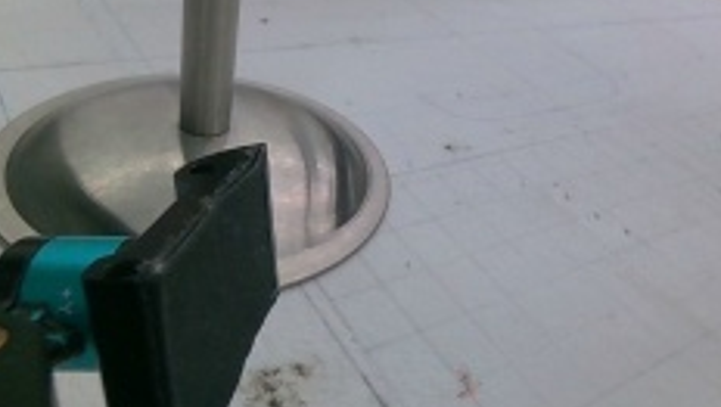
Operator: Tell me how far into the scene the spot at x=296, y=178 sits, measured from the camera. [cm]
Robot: Around 27.3 centimetres.
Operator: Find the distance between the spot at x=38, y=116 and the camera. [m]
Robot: Around 0.281 metres.
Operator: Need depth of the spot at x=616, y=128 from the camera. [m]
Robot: Around 0.362 metres.
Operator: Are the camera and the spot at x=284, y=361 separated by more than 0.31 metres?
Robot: No.
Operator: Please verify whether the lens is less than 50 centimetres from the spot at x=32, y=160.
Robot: Yes.
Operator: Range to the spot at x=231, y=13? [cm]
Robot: Around 23.5 centimetres.
